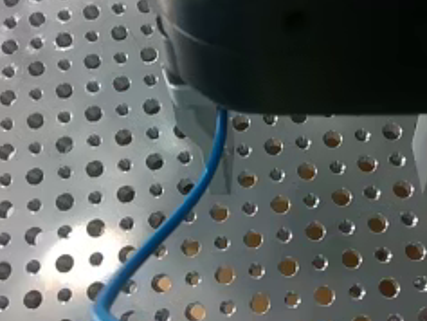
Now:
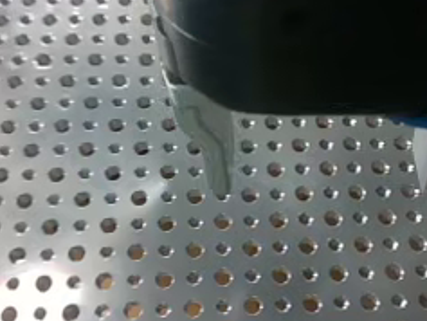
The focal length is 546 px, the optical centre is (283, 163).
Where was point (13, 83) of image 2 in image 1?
[35, 70]
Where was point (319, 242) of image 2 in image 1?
[393, 219]
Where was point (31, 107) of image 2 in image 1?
[59, 95]
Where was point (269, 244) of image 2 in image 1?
[337, 226]
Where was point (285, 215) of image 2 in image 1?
[351, 191]
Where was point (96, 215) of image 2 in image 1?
[144, 210]
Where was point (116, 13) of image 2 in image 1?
out of view
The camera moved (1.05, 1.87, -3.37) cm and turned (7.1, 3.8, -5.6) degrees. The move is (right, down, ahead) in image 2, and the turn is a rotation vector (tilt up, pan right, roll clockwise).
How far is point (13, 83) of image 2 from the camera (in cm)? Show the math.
Same point in image 1: (35, 70)
Lens distortion: small
Without the rotation = (35, 70) rotated by (-7.1, -3.8, 5.6) degrees = (2, 111)
Disparity in y = 111 - 83 = 28 px
Pixels from centre = 111 - 163 = -52 px
Depth = (focal length * move down - pixels from centre * move ahead) / disparity = (546 * 1.87 - (-52) * (-3.37)) / 28 = (1021.02 - 175.24) / 28 = 845.78 / 28 = 30.2 cm
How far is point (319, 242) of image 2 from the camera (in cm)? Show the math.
Same point in image 1: (393, 219)
Lens distortion: small
Without the rotation = (393, 219) rotated by (-7.1, -3.8, 5.6) degrees = (348, 296)
Disparity in y = 296 - 242 = 54 px
Pixels from centre = 296 - 163 = 133 px
Depth = (focal length * move down - pixels from centre * move ahead) / disparity = (546 * 1.87 - 133 * (-3.37)) / 54 = (1021.02 - (-448.21)) / 54 = 1469.23 / 54 = 27.2 cm
